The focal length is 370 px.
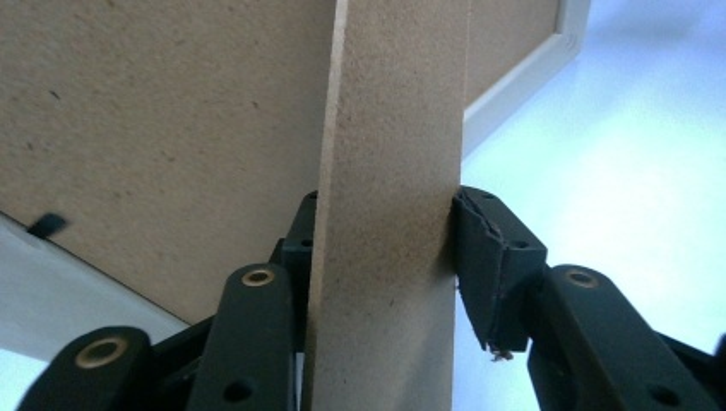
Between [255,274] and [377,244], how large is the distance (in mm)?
26

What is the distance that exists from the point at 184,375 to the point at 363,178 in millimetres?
48

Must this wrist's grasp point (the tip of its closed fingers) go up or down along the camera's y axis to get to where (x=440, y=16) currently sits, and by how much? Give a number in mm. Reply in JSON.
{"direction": "up", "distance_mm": 57}

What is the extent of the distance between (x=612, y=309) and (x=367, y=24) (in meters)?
0.070

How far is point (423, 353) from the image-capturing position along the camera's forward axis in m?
0.086

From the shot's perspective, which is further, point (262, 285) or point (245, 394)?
point (262, 285)

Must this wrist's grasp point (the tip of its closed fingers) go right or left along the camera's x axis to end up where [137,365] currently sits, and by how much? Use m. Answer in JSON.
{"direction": "left", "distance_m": 0.044}

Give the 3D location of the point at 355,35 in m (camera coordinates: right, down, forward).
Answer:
(-0.001, -0.035, 0.077)

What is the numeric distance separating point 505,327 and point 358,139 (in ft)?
0.162

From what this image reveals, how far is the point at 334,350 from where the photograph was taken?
0.070m

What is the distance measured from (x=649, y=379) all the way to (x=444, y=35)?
8.2 centimetres

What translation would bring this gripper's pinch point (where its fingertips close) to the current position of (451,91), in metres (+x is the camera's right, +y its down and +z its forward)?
(0.013, -0.036, -0.016)

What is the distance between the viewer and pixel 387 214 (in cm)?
8.1

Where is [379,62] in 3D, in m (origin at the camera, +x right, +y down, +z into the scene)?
(0.004, -0.031, 0.080)

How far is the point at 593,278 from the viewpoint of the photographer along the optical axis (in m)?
0.069

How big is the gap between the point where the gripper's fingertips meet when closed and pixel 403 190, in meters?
0.030

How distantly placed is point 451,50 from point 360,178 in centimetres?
4.6

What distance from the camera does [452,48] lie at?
9.7 centimetres

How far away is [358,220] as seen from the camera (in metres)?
0.078

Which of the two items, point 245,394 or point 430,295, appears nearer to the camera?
point 245,394

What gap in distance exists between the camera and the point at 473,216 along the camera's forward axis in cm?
8.6

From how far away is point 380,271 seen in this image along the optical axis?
79 mm

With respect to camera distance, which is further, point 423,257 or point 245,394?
point 423,257

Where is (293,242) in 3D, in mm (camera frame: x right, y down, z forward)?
(-15, 8, 83)

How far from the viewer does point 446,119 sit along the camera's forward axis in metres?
0.094
